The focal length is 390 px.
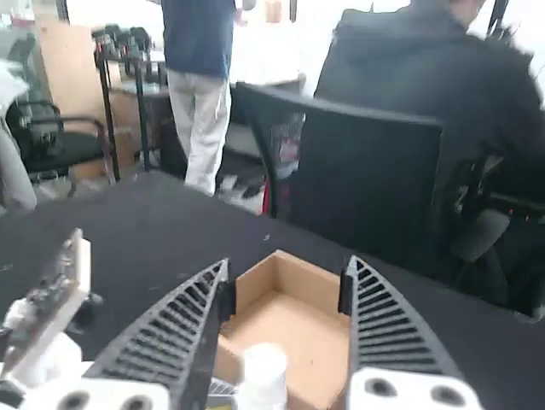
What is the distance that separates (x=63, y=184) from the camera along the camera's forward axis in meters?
2.209

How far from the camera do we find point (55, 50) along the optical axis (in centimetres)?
200.2

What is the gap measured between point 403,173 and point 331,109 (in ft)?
0.548

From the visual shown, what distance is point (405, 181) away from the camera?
67.9 cm

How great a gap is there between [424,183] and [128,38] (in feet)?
5.874

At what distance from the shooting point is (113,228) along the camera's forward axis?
0.576 meters

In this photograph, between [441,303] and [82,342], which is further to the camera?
[441,303]

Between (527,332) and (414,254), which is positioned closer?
(527,332)

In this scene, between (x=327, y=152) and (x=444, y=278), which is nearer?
(x=327, y=152)

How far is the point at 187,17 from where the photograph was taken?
1.377 m

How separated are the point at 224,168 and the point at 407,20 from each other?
1.998 m

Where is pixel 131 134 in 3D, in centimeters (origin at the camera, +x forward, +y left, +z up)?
(216.4, 79.1, 39.6)

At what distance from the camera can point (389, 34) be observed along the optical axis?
2.215 ft

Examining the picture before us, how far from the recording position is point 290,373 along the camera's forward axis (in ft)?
1.177

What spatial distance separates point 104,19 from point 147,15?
249 mm

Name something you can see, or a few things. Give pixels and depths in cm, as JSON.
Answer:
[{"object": "box", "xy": [289, 329], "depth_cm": 40.9}]

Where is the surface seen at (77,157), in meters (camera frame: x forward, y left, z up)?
(1.720, 0.872, 0.212)

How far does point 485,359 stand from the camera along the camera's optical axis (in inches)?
15.33
